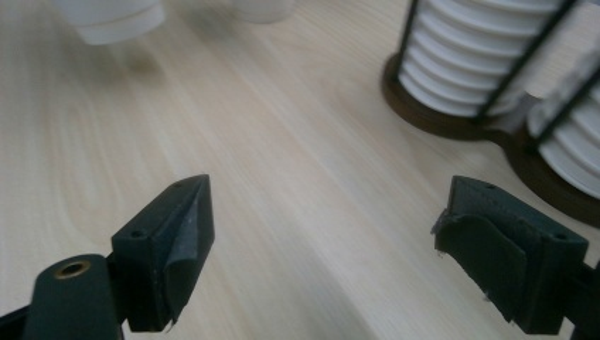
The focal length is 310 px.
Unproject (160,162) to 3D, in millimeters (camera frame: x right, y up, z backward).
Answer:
(-89, 5, -197)

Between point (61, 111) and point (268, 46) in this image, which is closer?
point (61, 111)

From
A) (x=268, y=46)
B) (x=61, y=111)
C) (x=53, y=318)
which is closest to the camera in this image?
(x=53, y=318)

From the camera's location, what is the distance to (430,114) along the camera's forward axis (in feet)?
0.693

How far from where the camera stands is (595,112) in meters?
0.154

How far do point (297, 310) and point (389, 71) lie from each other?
0.186 meters

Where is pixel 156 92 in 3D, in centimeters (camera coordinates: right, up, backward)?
(-11.1, 6.0, -23.9)

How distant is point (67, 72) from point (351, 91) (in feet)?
0.766

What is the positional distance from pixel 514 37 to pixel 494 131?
65 mm

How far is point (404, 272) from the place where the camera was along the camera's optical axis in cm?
15.6

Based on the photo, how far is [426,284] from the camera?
0.501 feet

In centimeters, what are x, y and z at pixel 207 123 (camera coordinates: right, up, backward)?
(-6.6, 3.3, -21.9)

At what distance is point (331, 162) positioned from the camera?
19.9 cm

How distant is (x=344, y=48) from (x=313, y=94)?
73 mm

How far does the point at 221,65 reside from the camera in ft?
0.861

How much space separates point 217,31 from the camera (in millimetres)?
296

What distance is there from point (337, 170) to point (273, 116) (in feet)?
0.212

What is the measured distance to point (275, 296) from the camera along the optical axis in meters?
0.148

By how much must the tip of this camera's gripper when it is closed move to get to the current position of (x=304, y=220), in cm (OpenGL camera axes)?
(-0.6, -2.2, -6.1)

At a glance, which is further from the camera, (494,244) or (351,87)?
(351,87)

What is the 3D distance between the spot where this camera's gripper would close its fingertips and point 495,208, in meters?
0.054

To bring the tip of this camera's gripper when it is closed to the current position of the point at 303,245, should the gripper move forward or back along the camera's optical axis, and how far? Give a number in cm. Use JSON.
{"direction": "forward", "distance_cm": 5.2}

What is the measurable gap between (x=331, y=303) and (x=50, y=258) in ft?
0.475

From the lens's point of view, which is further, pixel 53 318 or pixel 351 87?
pixel 351 87

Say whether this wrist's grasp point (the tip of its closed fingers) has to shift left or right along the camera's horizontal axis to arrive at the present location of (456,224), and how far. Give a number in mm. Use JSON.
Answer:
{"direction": "right", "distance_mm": 36}

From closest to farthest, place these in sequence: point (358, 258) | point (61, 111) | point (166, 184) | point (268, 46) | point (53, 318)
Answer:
point (53, 318), point (358, 258), point (166, 184), point (61, 111), point (268, 46)

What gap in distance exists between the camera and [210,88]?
0.243 meters
